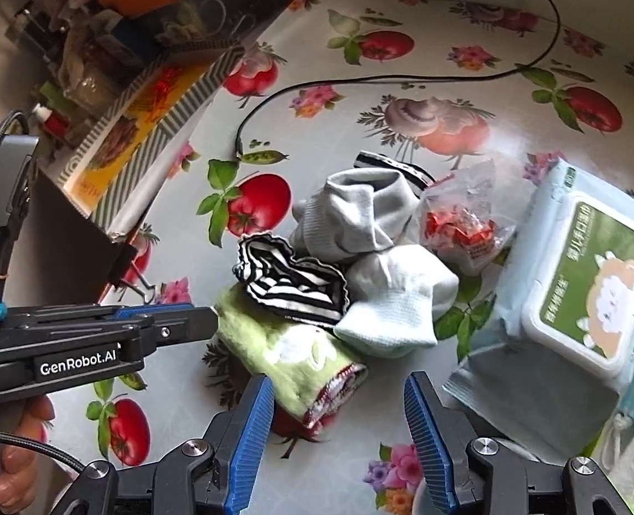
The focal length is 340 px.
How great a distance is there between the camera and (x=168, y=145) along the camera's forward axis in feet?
1.37

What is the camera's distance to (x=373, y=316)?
20.0cm

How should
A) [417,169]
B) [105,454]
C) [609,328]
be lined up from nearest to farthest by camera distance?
1. [609,328]
2. [417,169]
3. [105,454]

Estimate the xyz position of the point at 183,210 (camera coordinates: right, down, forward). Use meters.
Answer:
(-0.141, -0.052, 0.341)

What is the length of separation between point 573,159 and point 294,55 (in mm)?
326

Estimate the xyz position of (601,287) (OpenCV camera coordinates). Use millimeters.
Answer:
(142, 11, 127)

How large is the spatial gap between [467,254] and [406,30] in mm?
325

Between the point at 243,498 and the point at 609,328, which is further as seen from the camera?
the point at 609,328

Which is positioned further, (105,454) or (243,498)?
(105,454)

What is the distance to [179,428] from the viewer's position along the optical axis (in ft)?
0.81

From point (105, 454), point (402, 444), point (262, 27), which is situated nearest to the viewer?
point (402, 444)

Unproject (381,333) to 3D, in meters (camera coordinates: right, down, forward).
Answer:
(0.036, 0.043, 0.188)

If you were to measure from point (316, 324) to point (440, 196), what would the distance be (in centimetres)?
11.6

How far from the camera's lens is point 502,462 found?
0.06 metres

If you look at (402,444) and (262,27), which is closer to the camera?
(402,444)

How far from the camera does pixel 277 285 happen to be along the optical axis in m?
0.23

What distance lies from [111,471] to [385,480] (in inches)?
7.11

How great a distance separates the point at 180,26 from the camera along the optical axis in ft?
1.47

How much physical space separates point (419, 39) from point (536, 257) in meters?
0.33

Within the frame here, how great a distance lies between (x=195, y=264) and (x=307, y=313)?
0.463 ft

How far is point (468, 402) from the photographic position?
162 millimetres

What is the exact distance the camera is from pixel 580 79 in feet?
0.83

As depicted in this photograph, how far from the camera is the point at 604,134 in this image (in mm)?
222
